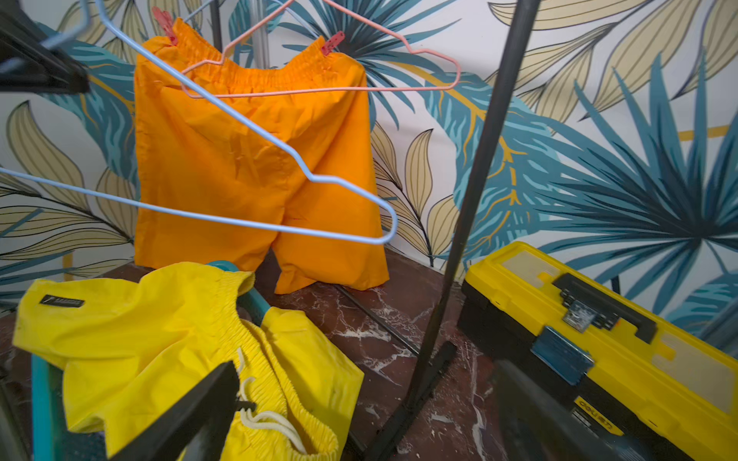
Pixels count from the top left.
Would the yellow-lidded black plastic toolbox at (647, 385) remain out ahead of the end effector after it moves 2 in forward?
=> yes
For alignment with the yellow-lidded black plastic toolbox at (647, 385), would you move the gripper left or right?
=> right
